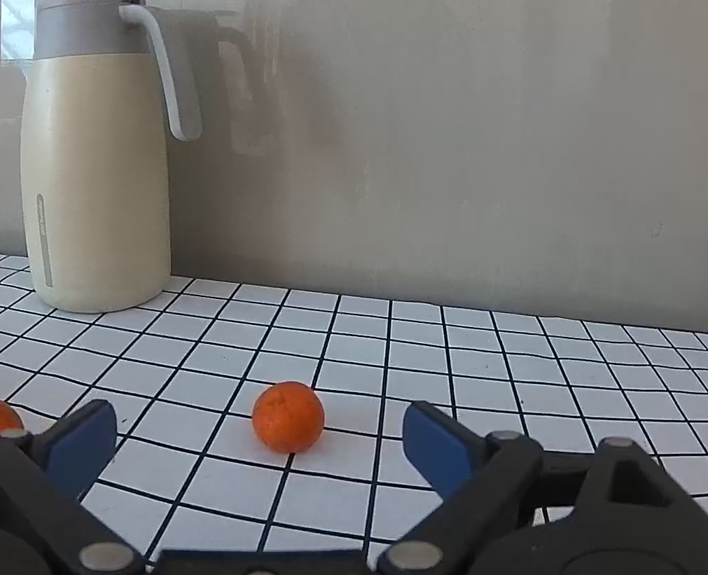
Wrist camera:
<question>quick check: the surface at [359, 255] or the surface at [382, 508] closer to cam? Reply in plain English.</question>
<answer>Should be the surface at [382, 508].</answer>
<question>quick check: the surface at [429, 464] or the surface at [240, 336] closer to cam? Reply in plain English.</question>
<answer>Should be the surface at [429, 464].</answer>
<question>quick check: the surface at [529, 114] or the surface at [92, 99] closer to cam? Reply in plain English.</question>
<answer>Should be the surface at [92, 99].</answer>
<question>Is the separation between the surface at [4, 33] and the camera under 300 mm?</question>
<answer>no</answer>
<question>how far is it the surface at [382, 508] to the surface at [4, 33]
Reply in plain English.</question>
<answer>Estimated: 608 mm.</answer>
